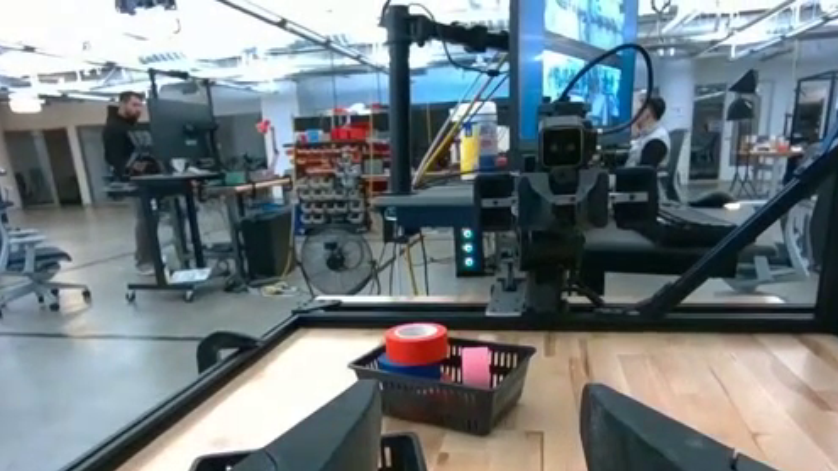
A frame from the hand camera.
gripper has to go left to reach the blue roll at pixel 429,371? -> Yes.
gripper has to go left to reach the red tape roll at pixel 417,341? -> Yes.
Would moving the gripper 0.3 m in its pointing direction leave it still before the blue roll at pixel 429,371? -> Yes.
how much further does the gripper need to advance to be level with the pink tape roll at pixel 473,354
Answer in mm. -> Approx. 354 mm.
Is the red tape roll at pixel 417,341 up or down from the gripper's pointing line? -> In the end effector's frame, pointing straight at the red tape roll at pixel 417,341 requires the gripper to move down.
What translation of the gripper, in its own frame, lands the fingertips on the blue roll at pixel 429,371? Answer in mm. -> The TCP reaches the blue roll at pixel 429,371 after a tool-frame translation of 14 mm to the left, 176 mm down and 373 mm forward.
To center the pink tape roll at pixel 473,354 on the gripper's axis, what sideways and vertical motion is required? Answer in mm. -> To line the gripper up with the pink tape roll at pixel 473,354 in its own frame, it should move 26 mm to the right and 150 mm down.
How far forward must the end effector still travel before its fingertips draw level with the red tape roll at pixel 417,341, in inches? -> The red tape roll at pixel 417,341 is 14.9 in ahead.
